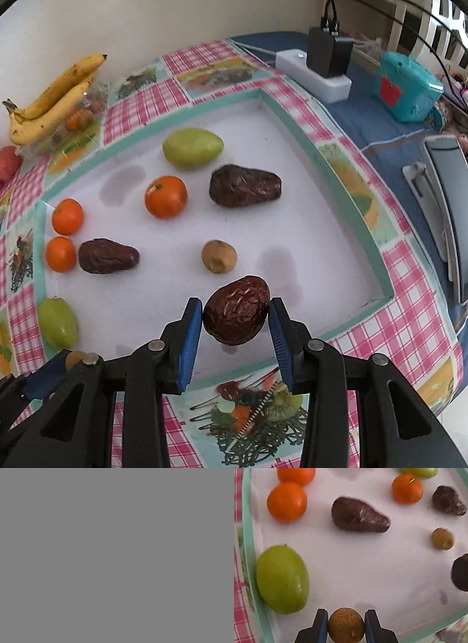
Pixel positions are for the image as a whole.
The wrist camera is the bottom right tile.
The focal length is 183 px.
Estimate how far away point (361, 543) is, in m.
0.158
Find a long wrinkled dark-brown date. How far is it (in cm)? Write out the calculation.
Location: (358, 519)
Opposite edges: (358, 532), (362, 500)
Size in pixels = sqrt((362 - 358)^2 + (532 - 500)^2) = 32 px
True size: about 2.6 cm
Distance = focal length * true size / size in pixels = 183 * 2.6 / 32 = 14.9 cm
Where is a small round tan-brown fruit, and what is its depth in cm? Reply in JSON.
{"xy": [346, 629], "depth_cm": 10.2}
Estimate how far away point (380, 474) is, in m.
0.185
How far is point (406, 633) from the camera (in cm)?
14.6
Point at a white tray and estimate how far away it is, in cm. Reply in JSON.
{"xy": [356, 565], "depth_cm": 15.2}
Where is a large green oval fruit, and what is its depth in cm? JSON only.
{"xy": [282, 579], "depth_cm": 10.8}
